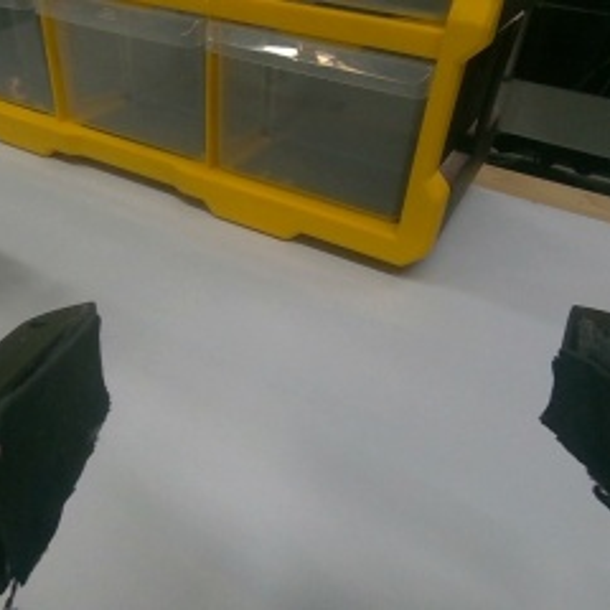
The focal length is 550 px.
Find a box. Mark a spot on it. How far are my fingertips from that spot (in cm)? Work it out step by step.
Where the fingertips would meet: at (314, 336), depth ≈ 11.2 cm
Box: at (321, 100), depth ≈ 27.1 cm
Ahead = object depth - fingertip depth = 27.1 - 11.2 = 15.9 cm
Right of the fingertips ≈ 1.6 cm
Down from the fingertips ≈ -10.7 cm
Distance = sqrt(ahead^2 + right^2 + down^2) = sqrt(15.9^2 + 1.6^2 + (-10.7)^2) = 19.2 cm
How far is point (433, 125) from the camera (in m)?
0.24
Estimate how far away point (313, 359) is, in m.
0.24
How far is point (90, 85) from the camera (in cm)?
34.4
